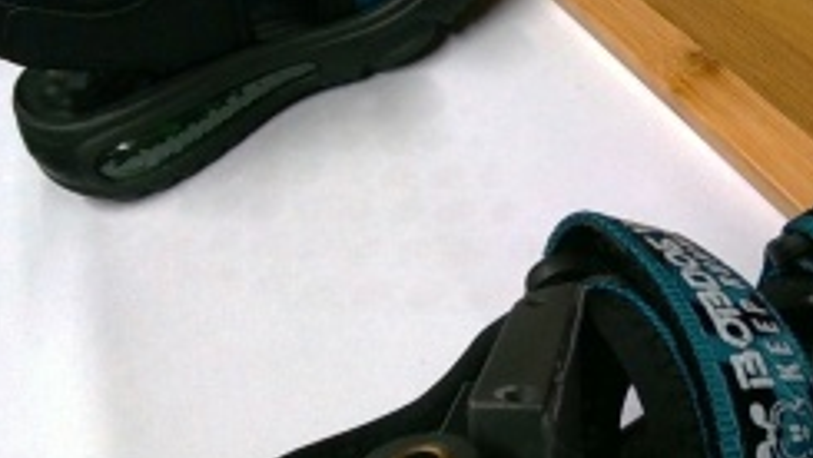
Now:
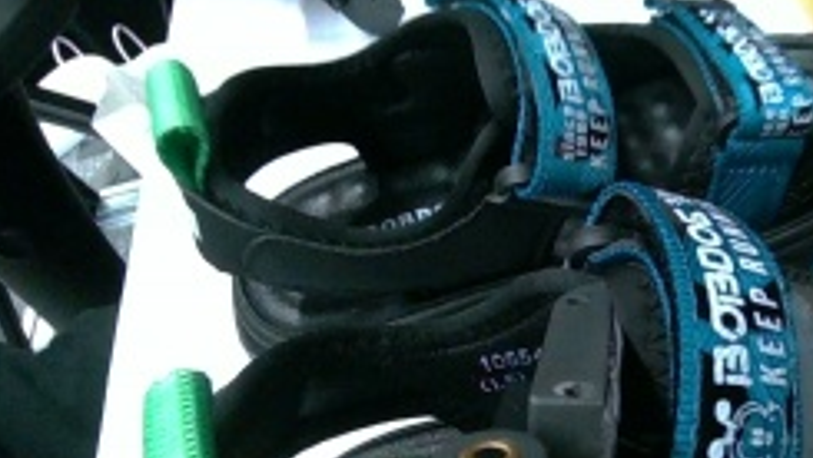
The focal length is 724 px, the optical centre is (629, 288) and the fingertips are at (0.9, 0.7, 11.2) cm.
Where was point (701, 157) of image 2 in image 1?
out of view
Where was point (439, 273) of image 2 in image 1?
[162, 44]
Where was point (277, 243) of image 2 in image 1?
[25, 15]
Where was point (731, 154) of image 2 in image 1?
out of view
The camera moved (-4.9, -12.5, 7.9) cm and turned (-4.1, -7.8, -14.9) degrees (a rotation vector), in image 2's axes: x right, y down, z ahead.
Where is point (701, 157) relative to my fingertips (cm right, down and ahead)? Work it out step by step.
Same point in image 1: out of view, so can't triangulate
Estimated depth ~ 16.5 cm
Right of the camera = (x - centre x) * depth / focal length = (701 - 629) * 16.5 / 724 = 1.6 cm
Down from the camera = (y - centre y) * depth / focal length = (157 - 288) * 16.5 / 724 = -3.0 cm
Offset = (right, down, depth) - fingertips = (1.6, -3.0, 16.5) - (0.9, 0.7, 11.2) = (0.7, -3.7, 5.3) cm
Between the fingers? no
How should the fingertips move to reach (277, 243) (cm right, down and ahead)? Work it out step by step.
Same point in image 1: (25, 15)
Lens distortion: small
With the camera's turn undone = (25, 15) rotated by (4.1, 7.8, 14.9) degrees = (246, -145)
Disparity in y = -145 - 243 = -388 px
Pixels from centre = -145 - 288 = -433 px
Depth = (focal length * move down - pixels from centre * move ahead) / disparity = (724 * (-12.5) - (-433) * 7.9) / (-388) = (-9050 - (-3420.7)) / (-388) = -5629.3 / (-388) = 14.5 cm
Right of the camera = (x - centre x) * depth / focal length = (277 - 629) * 14.5 / 724 = -7.0 cm
Down from the camera = (y - centre y) * depth / focal length = (243 - 288) * 14.5 / 724 = -0.9 cm
Offset = (right, down, depth) - fingertips = (-7.0, -0.9, 14.5) - (0.9, 0.7, 11.2) = (-7.9, -1.6, 3.3) cm
Between the fingers? no
